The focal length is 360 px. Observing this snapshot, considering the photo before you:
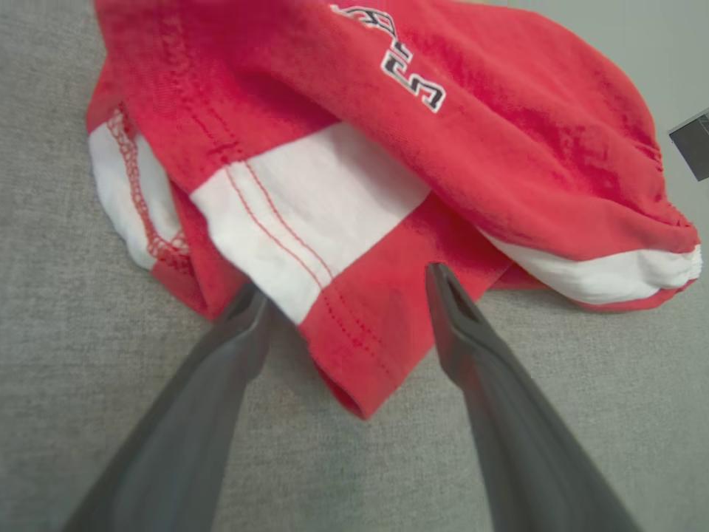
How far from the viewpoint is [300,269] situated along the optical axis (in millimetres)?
91

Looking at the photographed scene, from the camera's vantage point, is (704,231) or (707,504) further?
(704,231)

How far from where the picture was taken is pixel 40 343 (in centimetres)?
8.6

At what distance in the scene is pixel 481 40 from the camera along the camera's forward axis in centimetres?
15.2

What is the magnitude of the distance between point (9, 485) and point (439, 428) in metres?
0.125

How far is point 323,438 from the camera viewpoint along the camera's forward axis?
0.114 m

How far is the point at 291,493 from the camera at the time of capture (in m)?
0.106

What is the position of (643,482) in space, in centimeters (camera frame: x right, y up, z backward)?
(15.8, -11.8, -19.8)

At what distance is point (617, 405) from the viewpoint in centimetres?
19.6

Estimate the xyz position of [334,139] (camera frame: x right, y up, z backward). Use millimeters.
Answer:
(-6, 36, -100)

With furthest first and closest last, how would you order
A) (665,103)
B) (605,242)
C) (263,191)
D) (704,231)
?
(665,103) > (704,231) > (605,242) > (263,191)

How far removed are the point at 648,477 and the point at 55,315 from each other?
28.5 cm

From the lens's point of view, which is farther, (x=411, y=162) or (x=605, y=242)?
(x=605, y=242)

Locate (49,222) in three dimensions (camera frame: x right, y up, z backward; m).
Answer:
(-0.084, 0.012, -0.093)

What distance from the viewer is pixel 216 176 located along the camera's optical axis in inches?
3.34

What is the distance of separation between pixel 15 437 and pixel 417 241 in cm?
11.9

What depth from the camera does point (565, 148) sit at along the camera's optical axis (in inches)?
6.53

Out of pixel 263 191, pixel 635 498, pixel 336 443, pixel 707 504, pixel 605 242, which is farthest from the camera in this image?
pixel 707 504

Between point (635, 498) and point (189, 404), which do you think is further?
point (635, 498)

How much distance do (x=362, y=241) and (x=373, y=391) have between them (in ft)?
0.137

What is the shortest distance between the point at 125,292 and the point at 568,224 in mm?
155

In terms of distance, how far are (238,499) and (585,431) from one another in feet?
0.539

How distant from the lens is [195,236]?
0.290ft
